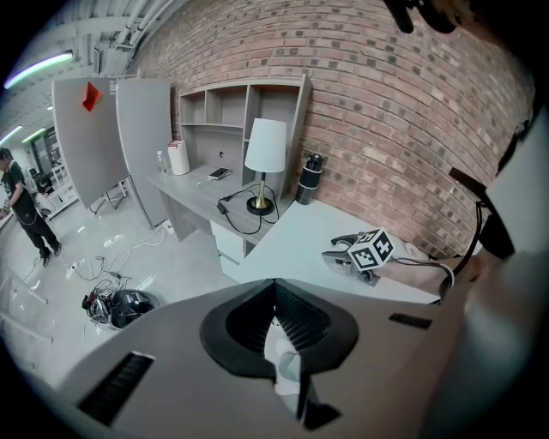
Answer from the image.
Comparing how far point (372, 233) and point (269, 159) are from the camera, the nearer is point (372, 233).
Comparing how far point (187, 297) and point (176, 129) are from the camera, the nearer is point (187, 297).
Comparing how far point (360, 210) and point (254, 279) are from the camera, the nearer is point (254, 279).
